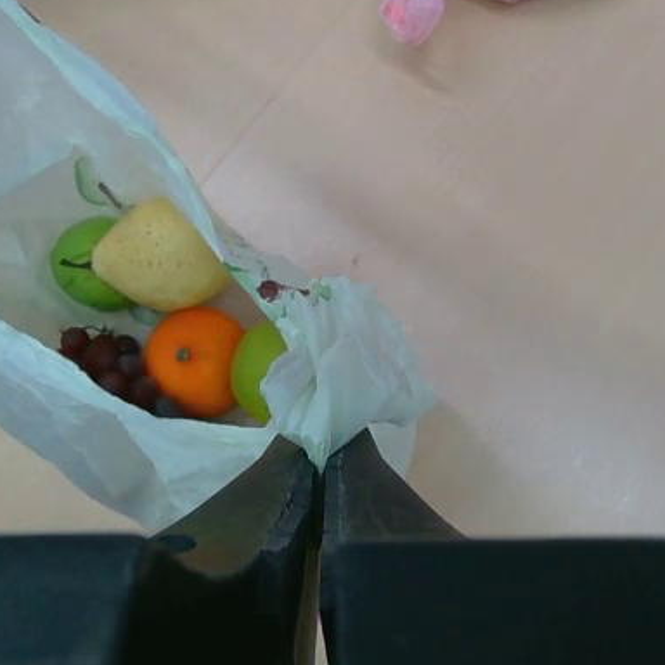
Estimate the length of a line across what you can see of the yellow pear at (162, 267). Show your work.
Physical size ≈ 7.2 cm
Edge pixels: (117, 222), (198, 302)
Apparent size = √((198 - 117)² + (302 - 222)²) = 114 px
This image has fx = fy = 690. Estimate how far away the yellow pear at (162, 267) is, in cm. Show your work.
Distance from the camera = focal length · physical size / apparent size = 690 · 7.2 / 114 = 43.6 cm
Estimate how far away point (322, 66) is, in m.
0.533
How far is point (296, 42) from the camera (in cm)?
54.1
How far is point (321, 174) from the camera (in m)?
0.516
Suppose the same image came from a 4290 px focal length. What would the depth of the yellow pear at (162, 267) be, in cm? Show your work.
Distance from the camera = focal length · physical size / apparent size = 4290 · 7.2 / 114 = 270.9 cm
